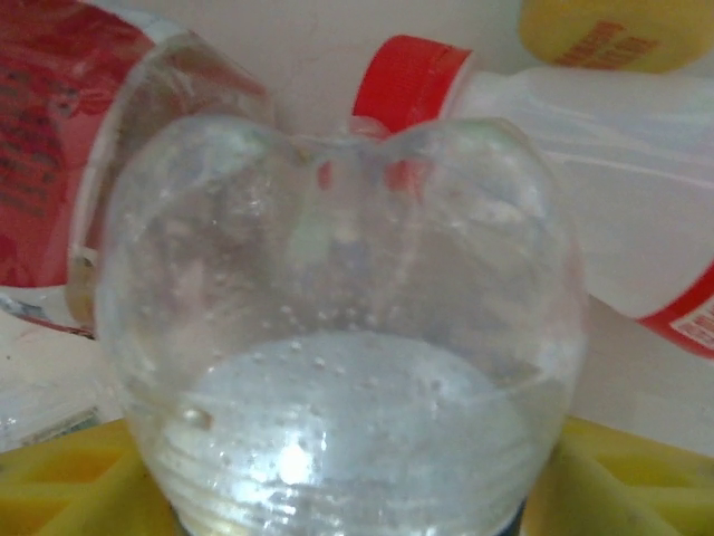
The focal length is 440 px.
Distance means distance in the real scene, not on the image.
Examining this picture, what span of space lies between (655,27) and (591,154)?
0.063 feet

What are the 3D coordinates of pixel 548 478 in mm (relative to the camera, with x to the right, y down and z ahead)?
(33, 35, 73)

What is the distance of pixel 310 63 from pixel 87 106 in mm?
64

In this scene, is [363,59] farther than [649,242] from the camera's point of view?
Yes

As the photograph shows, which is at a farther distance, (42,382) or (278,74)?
(42,382)

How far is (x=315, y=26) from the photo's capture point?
108 millimetres

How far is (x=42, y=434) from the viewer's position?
0.137m

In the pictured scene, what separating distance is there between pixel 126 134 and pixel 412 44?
0.052 m

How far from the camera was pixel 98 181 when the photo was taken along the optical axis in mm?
61

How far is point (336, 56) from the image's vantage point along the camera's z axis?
0.108 metres

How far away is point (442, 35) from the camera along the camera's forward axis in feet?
0.338

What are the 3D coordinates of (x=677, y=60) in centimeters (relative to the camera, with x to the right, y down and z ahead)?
(5.1, -3.3, 6.8)

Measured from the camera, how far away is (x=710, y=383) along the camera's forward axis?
0.329 ft

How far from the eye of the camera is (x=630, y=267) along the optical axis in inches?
2.78

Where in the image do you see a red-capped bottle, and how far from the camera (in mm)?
[415,78], 77 mm

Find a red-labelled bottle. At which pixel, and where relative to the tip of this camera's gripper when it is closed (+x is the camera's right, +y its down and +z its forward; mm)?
(67,145), offset (-40, -50, -35)

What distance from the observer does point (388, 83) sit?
78 millimetres

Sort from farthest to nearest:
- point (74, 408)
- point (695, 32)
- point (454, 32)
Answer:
point (74, 408)
point (454, 32)
point (695, 32)
